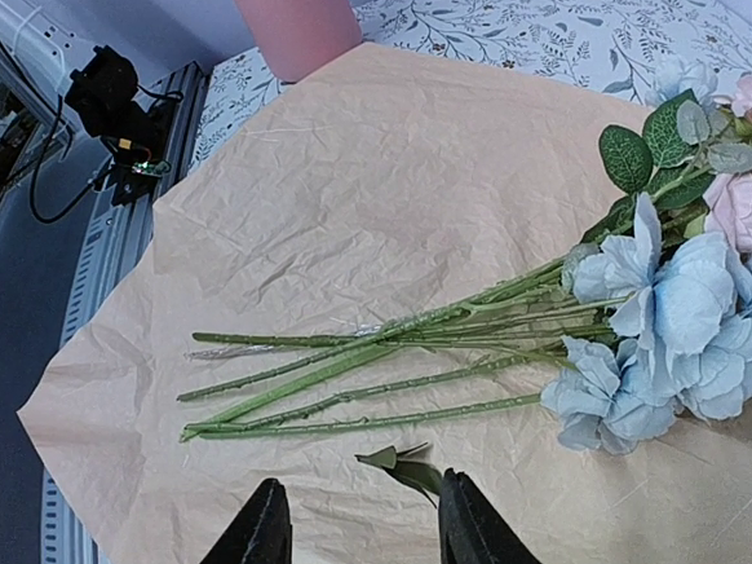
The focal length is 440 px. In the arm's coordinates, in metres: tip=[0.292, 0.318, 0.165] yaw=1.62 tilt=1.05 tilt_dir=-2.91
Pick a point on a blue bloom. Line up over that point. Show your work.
Blue bloom: pixel (596, 401)
Going straight down, the gripper lands at: (449, 510)
Offset right in the picture ≈ 0.080 m
Offset up in the picture ≈ 0.039 m
Picture right, in the arm's axes = (cos(yaw), sin(yaw)) = (cos(1.62), sin(1.62)) = (-0.049, 0.999)
Picture up, in the arm's axes = (-sin(yaw), cos(yaw)) = (-0.999, -0.049)
Move = offset right × picture right + offset up × picture up = 0.080 × (-0.049, 0.999) + 0.039 × (-0.999, -0.049) = (-0.043, 0.078) m
Goal = tip + move = (0.292, 0.318) + (-0.043, 0.078) = (0.249, 0.396) m
Distance to move = √((-0.043)² + 0.078²) = 0.089 m
Lined up to begin with (within 0.02 m)? 0.089 ≥ 0.02, so no
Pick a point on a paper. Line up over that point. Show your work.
Paper: pixel (406, 181)
Going straight down, the gripper lands at: (449, 510)
Offset right in the picture ≈ -0.006 m
Offset up in the picture ≈ 0.237 m
Picture right, in the arm's axes = (cos(yaw), sin(yaw)) = (cos(1.62), sin(1.62)) = (-0.049, 0.999)
Picture up, in the arm's axes = (-sin(yaw), cos(yaw)) = (-0.999, -0.049)
Move = offset right × picture right + offset up × picture up = -0.006 × (-0.049, 0.999) + 0.237 × (-0.999, -0.049) = (-0.236, -0.018) m
Goal = tip + move = (0.292, 0.318) + (-0.236, -0.018) = (0.056, 0.300) m
Distance to move = √((-0.236)² + (-0.018)²) = 0.237 m
Lined up to begin with (within 0.02 m)? 0.237 ≥ 0.02, so no
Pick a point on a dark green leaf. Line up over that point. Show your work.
Dark green leaf: pixel (671, 150)
Going straight down, the gripper lands at: (449, 510)
Offset right in the picture ≈ 0.149 m
Offset up in the picture ≈ 0.141 m
Picture right, in the arm's axes = (cos(yaw), sin(yaw)) = (cos(1.62), sin(1.62)) = (-0.049, 0.999)
Picture up, in the arm's axes = (-sin(yaw), cos(yaw)) = (-0.999, -0.049)
Move = offset right × picture right + offset up × picture up = 0.149 × (-0.049, 0.999) + 0.141 × (-0.999, -0.049) = (-0.148, 0.142) m
Goal = tip + move = (0.292, 0.318) + (-0.148, 0.142) = (0.144, 0.460) m
Distance to move = √((-0.148)² + 0.142²) = 0.205 m
Lined up to begin with (within 0.02 m)? 0.205 ≥ 0.02, so no
